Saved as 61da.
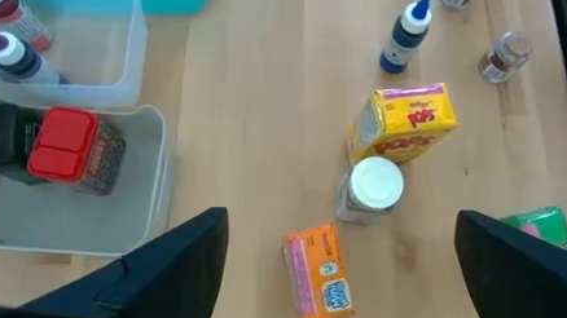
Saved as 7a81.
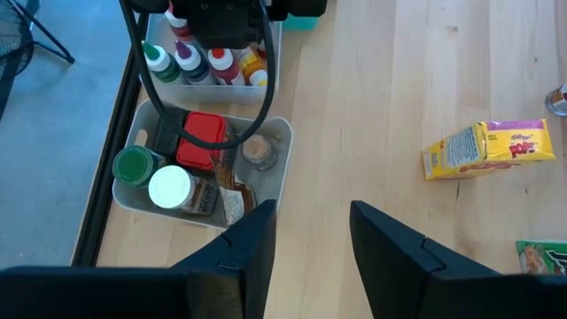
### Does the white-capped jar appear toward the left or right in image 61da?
right

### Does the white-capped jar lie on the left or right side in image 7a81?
left

